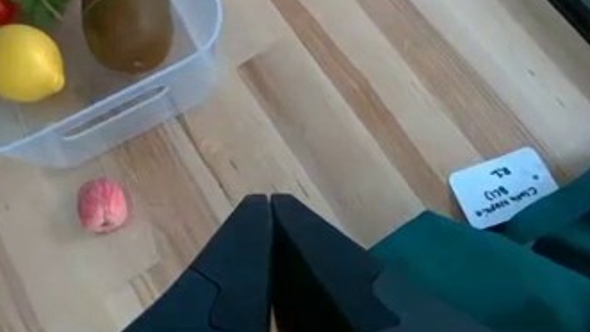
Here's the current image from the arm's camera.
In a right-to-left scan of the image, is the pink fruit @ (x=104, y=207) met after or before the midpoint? after
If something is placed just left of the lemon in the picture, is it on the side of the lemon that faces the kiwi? no
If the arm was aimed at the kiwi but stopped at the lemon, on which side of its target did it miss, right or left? left
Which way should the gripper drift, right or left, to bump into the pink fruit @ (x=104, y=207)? left
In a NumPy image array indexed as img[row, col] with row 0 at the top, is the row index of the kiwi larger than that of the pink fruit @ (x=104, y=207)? no
